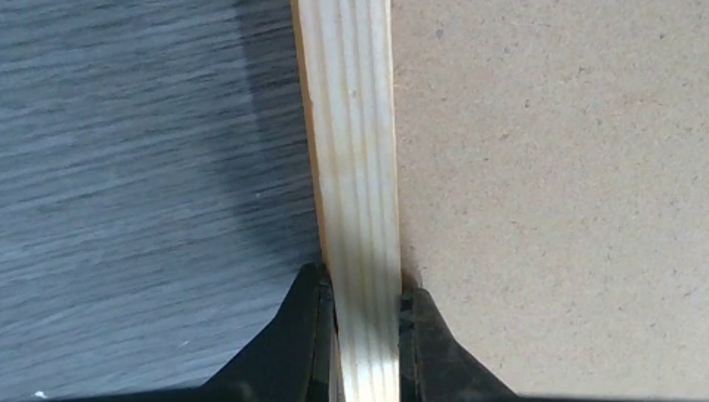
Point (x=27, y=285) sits 14 cm from the camera.
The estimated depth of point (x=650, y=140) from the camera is 14 cm.
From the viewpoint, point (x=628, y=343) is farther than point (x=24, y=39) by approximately 7 cm.
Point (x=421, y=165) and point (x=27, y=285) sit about 9 cm from each other.
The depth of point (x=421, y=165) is 14 cm.
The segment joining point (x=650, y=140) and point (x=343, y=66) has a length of 8 cm.
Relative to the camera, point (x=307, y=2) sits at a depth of 11 cm.
